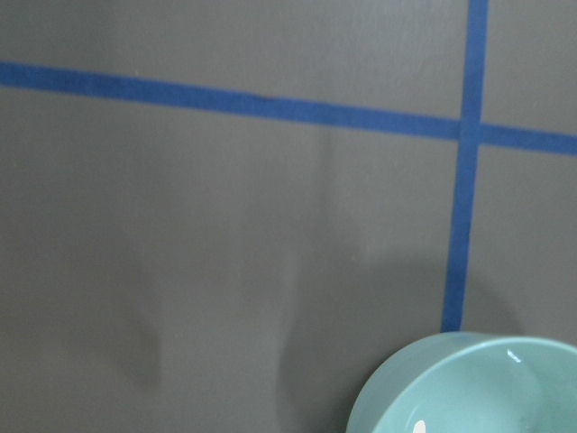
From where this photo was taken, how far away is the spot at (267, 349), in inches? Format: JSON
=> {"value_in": 7.2}
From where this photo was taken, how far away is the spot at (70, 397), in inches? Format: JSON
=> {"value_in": 6.8}
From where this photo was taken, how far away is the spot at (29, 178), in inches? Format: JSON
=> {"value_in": 6.7}
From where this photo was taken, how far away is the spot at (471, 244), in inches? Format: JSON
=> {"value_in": 7.6}
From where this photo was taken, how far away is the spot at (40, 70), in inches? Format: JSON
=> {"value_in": 6.6}
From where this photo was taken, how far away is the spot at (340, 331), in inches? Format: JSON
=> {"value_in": 7.3}
